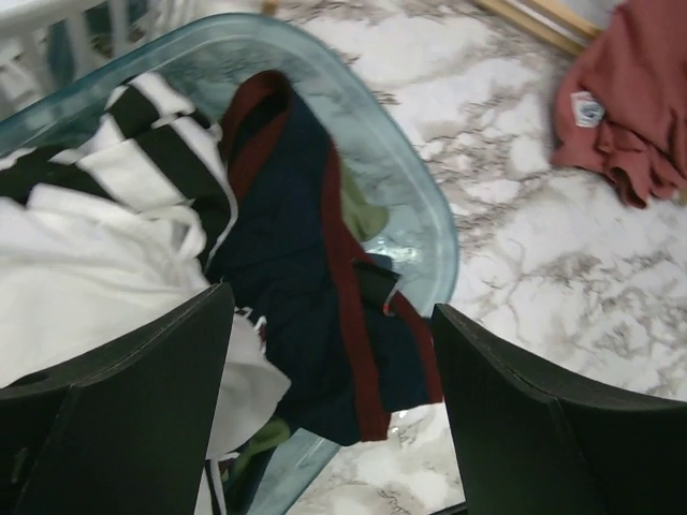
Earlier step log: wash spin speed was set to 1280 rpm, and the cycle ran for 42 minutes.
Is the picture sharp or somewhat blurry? The picture is somewhat soft and blurry.
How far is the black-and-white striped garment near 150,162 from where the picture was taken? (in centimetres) approximately 16.3 cm
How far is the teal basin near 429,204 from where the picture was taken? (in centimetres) approximately 30.9 cm
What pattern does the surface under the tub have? It has a marbled pattern with grey and brownish veins on white.
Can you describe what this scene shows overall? Two dark gripper fingers reach over a translucent bluish tub holding several pieces of fabric, including white, striped and dark navy ones. The tub sits on a white and grey marbled surface. A reddish piece of fabric lies outside the tub at the upper right.
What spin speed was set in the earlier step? 1280 rpm
